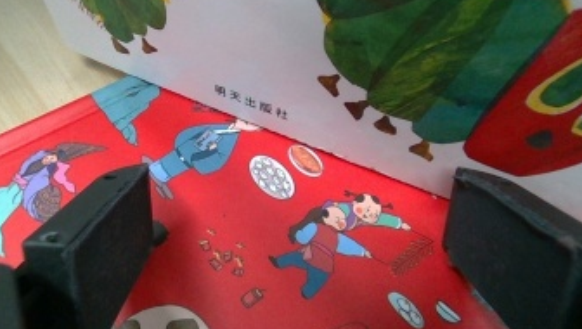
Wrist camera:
the point at (x=305, y=153) observed depth ... 0.118m
deeper of the point at (x=555, y=47) and the point at (x=347, y=279) ... The point at (x=347, y=279)
estimated 3D distance, the caterpillar cover at (x=378, y=28) to the point at (x=243, y=270) ... 0.066m
red book in view ... Yep
